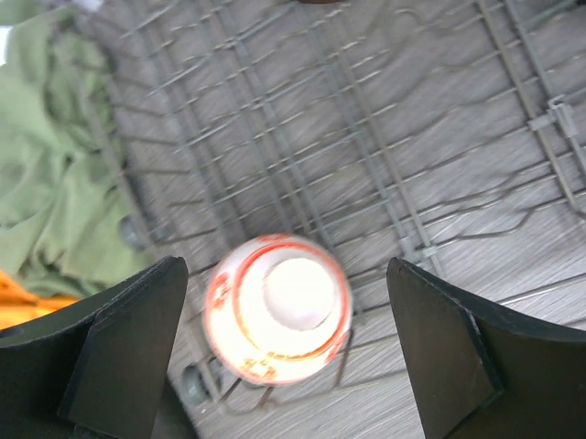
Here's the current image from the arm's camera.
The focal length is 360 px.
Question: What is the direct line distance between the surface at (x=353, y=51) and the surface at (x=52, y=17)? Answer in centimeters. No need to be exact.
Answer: 28 cm

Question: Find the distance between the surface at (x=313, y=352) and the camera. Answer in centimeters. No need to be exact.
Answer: 24 cm

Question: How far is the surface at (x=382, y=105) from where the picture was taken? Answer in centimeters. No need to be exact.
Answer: 28 cm

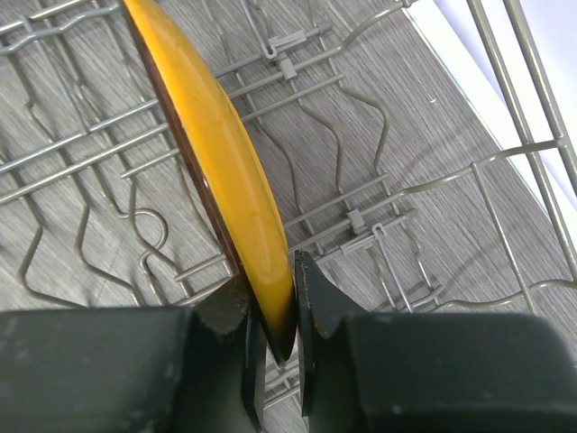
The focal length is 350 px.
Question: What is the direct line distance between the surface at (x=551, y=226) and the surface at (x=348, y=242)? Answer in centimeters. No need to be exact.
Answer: 16 cm

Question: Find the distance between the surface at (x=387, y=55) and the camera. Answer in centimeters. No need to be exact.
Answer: 23 cm

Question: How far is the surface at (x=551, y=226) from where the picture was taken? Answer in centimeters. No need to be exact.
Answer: 26 cm

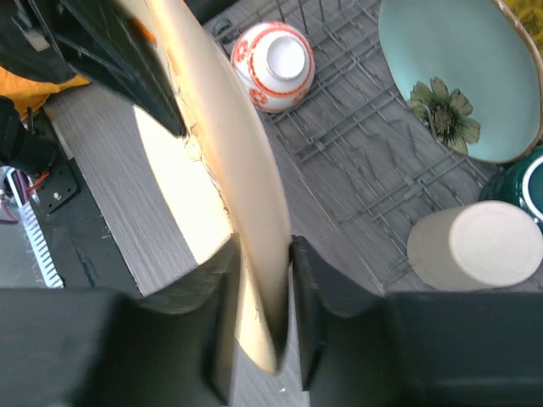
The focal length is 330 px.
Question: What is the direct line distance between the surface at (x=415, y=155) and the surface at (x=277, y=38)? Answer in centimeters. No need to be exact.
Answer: 22 cm

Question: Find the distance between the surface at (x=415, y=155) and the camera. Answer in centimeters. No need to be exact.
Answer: 40 cm

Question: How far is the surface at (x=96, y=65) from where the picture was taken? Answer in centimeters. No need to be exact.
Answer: 20 cm

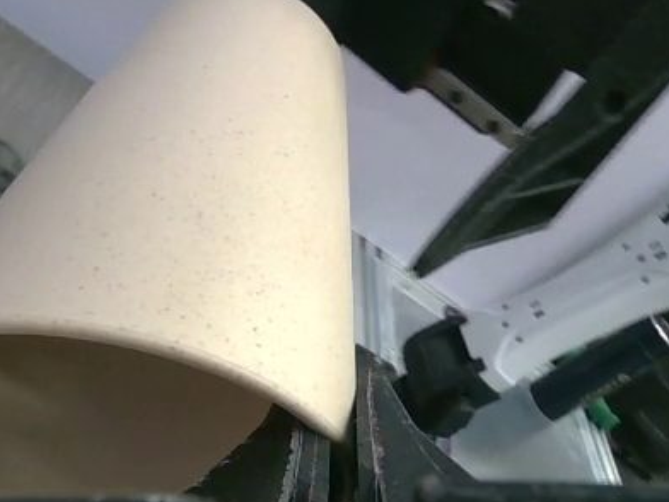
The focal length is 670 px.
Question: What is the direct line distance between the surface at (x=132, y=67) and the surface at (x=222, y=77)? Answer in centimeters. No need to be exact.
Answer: 2 cm

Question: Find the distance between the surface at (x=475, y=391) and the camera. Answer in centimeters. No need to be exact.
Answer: 56 cm

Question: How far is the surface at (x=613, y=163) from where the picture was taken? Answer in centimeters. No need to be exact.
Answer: 82 cm

